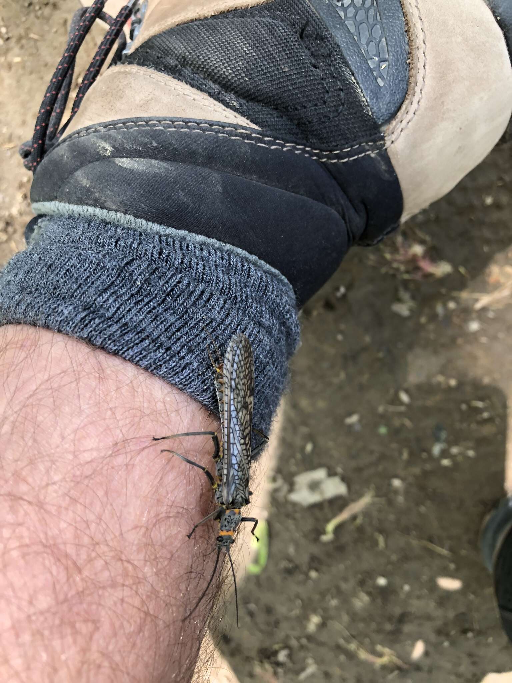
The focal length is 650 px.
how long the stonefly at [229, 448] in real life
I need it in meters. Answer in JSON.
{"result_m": 0.073}

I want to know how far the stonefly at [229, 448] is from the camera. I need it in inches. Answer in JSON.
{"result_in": 6.4}

